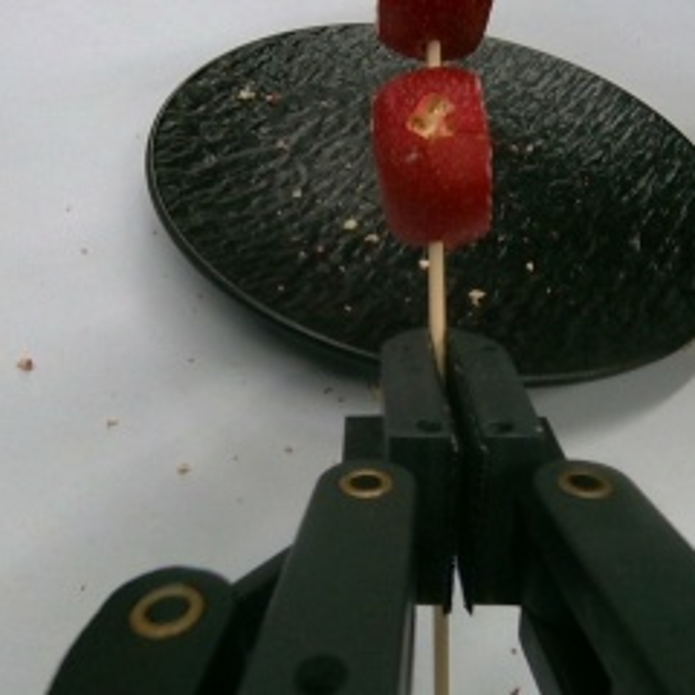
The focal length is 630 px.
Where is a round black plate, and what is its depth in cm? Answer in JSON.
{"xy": [592, 282], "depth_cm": 20.5}
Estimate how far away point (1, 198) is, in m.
0.216
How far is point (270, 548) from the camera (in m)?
0.148
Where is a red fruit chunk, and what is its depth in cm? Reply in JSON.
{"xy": [430, 123], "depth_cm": 8.2}
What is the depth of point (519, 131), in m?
0.266
